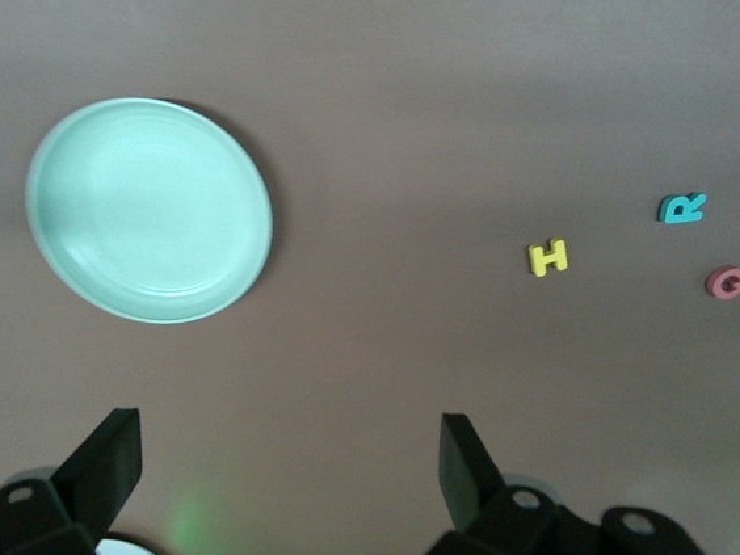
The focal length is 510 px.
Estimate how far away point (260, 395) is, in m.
0.53
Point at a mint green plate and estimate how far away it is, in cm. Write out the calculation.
Pixel: (150, 204)
Endpoints: (28, 210), (270, 210)
Size in pixels = 270 - 28 = 242 px
Real size ≈ 20.1 cm
Distance = focal length × real size / size in pixels = 510 × 20.1 / 242 = 42.4 cm
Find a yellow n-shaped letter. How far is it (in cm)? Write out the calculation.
Pixel: (558, 256)
Endpoints: (530, 262), (566, 252)
Size in pixels = √((566 - 530)² + (262 - 252)²) = 37 px
Real size ≈ 3.4 cm
Distance = focal length × real size / size in pixels = 510 × 3.4 / 37 = 46.9 cm
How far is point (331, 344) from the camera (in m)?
0.51
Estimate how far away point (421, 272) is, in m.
0.48
